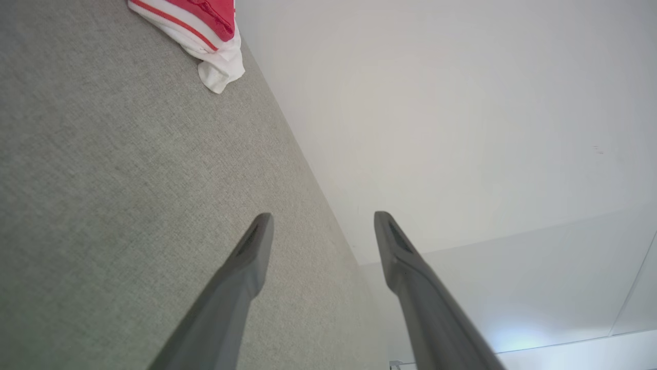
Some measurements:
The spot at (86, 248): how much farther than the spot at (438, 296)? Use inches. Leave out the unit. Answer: 2.1
